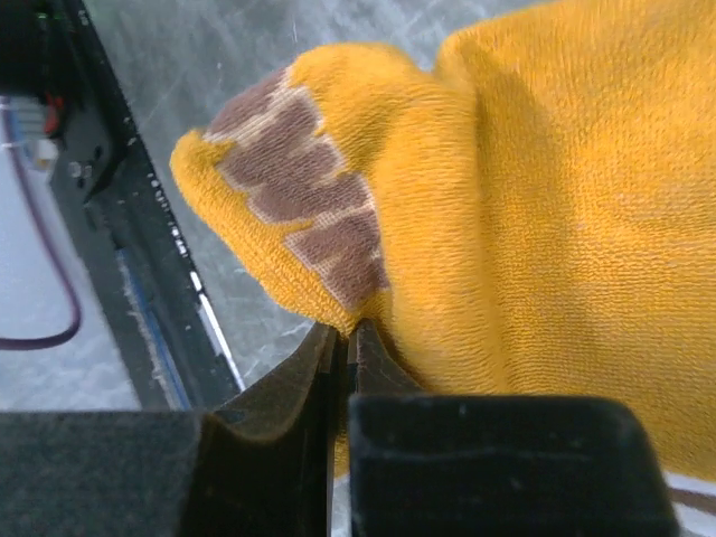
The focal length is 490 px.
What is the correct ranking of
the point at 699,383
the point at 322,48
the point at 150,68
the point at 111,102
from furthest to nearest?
the point at 111,102 > the point at 150,68 > the point at 322,48 > the point at 699,383

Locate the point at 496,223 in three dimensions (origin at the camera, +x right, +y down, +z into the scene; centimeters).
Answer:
(3.7, -1.2, 12.9)

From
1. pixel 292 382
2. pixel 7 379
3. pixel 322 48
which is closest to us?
pixel 292 382

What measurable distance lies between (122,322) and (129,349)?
0.018 meters

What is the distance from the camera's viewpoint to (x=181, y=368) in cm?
29.5

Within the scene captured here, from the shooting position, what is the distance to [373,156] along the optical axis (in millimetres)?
131

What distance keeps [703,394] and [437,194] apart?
78 mm

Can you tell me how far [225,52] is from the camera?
0.737 ft

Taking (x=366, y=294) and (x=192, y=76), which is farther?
(x=192, y=76)

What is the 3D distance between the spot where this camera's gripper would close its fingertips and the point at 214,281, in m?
0.135

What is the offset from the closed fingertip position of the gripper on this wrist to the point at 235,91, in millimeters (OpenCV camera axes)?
(-54, -100, 75)

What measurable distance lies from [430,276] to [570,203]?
0.040m

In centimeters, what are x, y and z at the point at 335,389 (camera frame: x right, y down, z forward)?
(-0.4, 2.2, 8.8)

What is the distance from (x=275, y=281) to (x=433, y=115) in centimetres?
6.1

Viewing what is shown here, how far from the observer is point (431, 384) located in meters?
0.132

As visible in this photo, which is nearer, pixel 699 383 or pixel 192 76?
pixel 699 383

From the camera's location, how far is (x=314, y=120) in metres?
0.130

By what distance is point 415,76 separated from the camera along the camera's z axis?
0.409 feet

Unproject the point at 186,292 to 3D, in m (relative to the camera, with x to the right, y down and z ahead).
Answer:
(-0.098, 0.014, 0.279)

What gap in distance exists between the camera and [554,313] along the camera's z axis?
127 mm

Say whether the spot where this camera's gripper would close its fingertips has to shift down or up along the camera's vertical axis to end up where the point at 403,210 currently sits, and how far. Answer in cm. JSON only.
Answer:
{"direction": "up", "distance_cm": 3.3}

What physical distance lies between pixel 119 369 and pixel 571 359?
0.315 metres

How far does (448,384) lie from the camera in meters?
0.130

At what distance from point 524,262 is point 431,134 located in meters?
0.042

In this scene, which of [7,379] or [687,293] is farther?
[7,379]

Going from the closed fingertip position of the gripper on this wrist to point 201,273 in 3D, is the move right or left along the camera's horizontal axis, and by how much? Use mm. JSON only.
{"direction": "left", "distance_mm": 83}

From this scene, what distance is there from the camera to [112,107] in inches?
11.51
